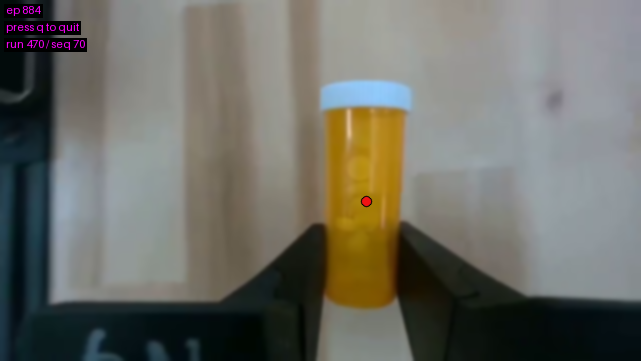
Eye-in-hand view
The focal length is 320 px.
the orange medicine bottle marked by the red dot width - 2 cm.
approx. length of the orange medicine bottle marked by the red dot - 6 cm.
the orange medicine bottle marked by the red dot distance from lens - 9 cm.
